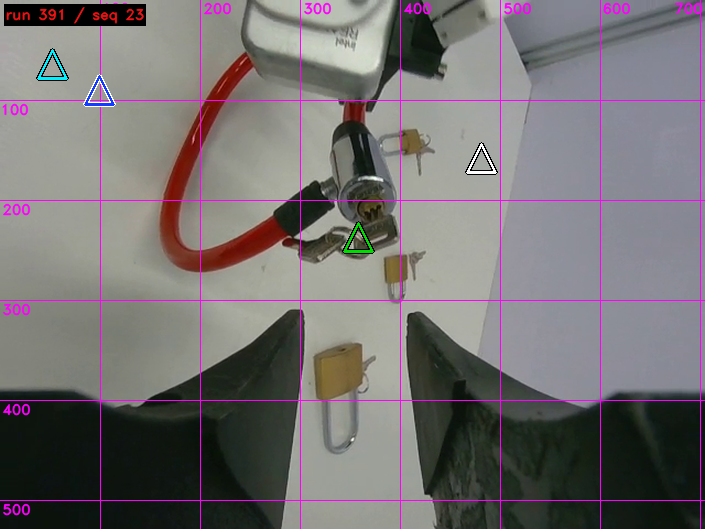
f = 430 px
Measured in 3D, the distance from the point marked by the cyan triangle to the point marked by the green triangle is 9.0 inches.
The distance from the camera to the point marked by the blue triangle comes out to 10.8 inches.
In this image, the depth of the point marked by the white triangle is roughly 27.8 inches.
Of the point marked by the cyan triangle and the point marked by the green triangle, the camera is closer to the point marked by the green triangle.
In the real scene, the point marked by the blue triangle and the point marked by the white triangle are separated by 22.6 inches, point to point.
